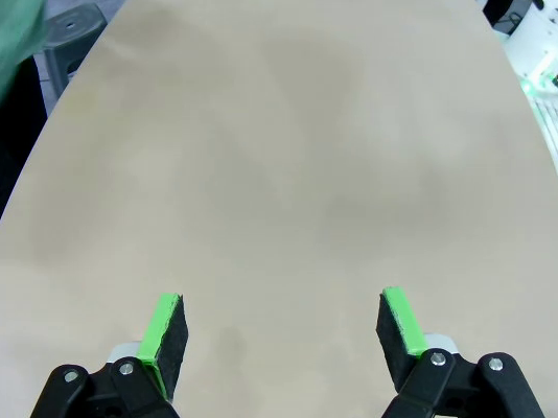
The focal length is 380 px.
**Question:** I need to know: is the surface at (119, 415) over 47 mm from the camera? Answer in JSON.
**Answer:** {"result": true}

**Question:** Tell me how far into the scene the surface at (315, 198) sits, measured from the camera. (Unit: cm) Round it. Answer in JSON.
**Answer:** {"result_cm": 33}

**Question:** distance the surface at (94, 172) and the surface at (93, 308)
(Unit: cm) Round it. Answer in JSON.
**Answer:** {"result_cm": 13}

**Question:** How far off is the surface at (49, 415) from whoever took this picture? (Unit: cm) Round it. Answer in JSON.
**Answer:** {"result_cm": 7}

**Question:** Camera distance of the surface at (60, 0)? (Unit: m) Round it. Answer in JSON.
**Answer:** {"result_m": 1.99}

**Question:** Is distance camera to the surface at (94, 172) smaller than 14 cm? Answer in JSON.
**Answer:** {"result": false}

